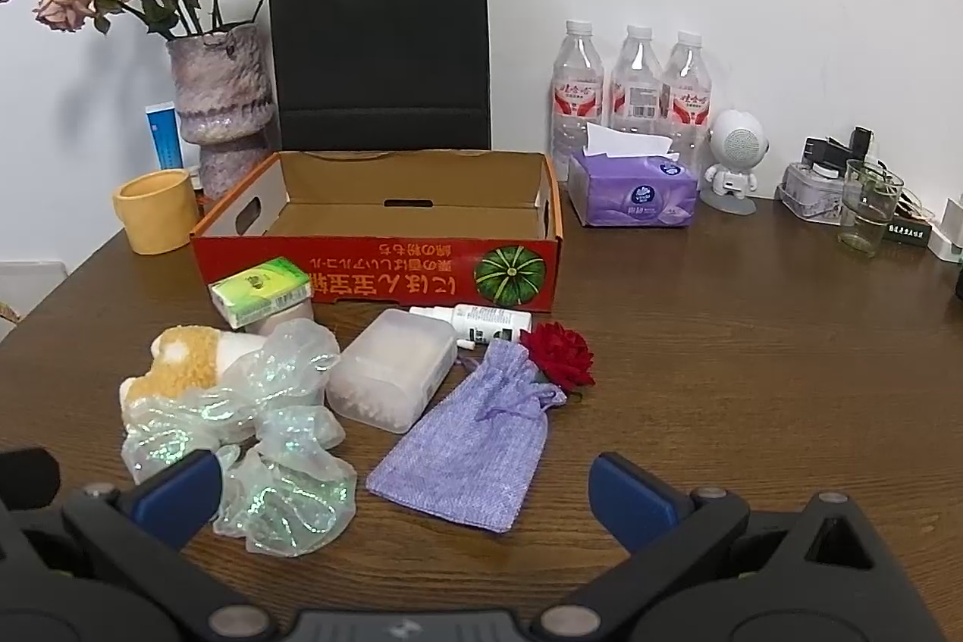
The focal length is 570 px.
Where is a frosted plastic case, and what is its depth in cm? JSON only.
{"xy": [392, 367], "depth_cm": 36.4}
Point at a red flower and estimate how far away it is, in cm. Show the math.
Pixel: (559, 356)
Edges: (535, 323), (589, 386)
Size in the image = sqrt((589 - 535)^2 + (386 - 323)^2) = 83 px
True size ≈ 6.0 cm
Depth = focal length * true size / size in the image = 570 * 6.0 / 83 = 41.2 cm
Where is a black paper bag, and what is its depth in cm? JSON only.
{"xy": [378, 42], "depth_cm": 58.1}
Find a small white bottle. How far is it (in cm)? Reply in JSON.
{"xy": [483, 318], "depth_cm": 43.4}
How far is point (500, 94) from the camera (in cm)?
70.7
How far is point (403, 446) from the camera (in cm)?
35.3
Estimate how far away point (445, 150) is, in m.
0.635
